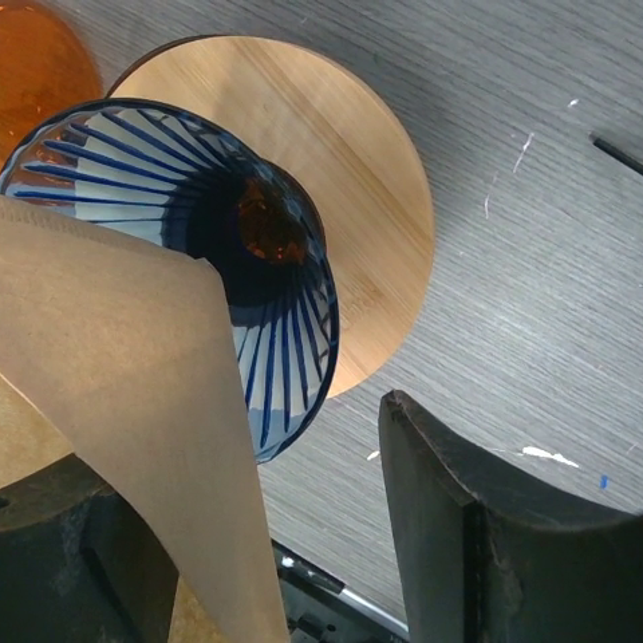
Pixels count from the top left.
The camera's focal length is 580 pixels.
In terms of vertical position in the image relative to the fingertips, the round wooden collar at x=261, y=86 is further up.
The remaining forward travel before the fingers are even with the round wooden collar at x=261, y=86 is 0.075m.
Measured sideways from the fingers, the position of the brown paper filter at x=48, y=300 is 0.042m to the left.
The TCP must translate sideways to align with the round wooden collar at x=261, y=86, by 0.007m to the left.
